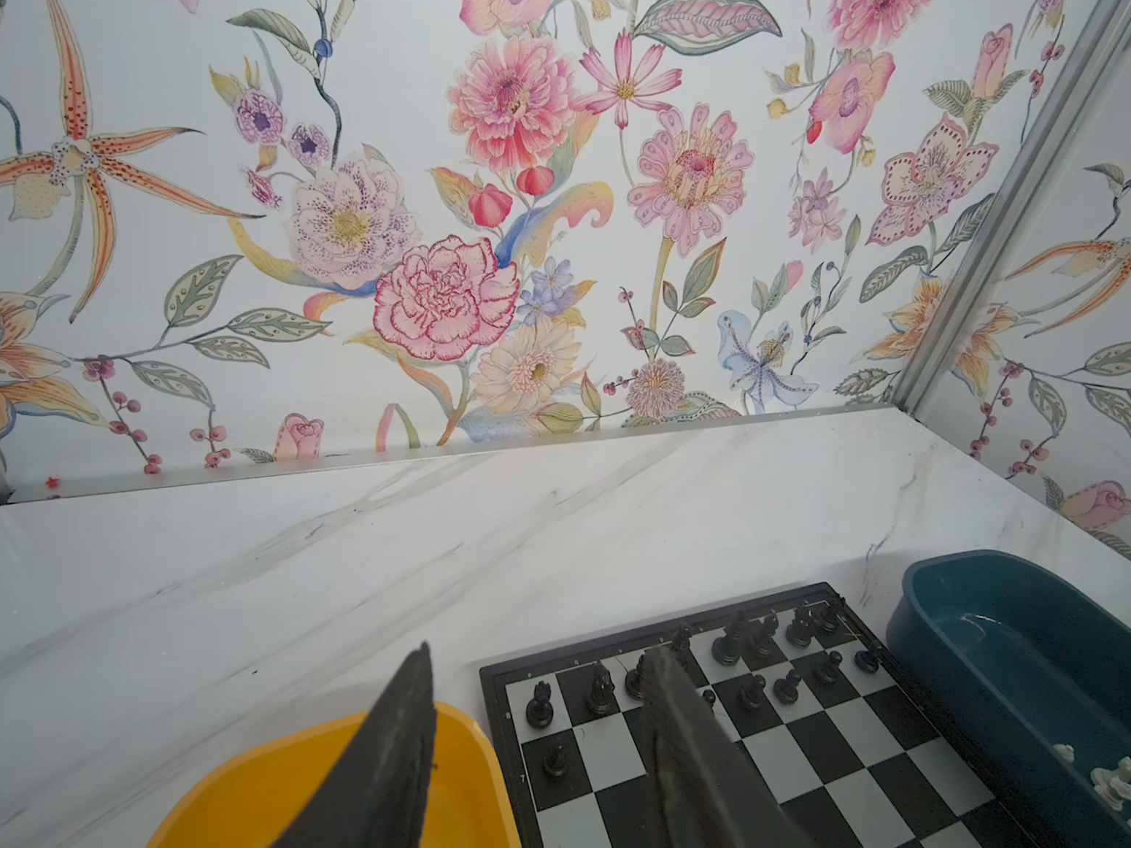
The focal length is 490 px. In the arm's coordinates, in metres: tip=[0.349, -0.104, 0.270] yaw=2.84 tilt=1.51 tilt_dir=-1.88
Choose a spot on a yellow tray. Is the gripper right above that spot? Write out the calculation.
Yellow tray: pixel (241, 798)
Where the gripper would land: below the picture
Error right in the picture ≈ -0.128 m
Error up in the picture ≈ 0.067 m
Picture right, in the arm's axes = (cos(yaw), sin(yaw)) = (cos(2.84), sin(2.84)) = (-0.955, 0.297)
Picture up, in the arm's axes = (-sin(yaw), cos(yaw)) = (-0.297, -0.955)
Move = error right × picture right + error up × picture up = -0.128 × (-0.955, 0.297) + 0.067 × (-0.297, -0.955) = (0.102, -0.102) m
Goal = tip + move = (0.349, -0.104) + (0.102, -0.102) = (0.451, -0.206) m
Length of the move = √(0.102² + (-0.102)²) = 0.144 m
Lined up (within 0.02 m)? 0.144 ≥ 0.02, so no
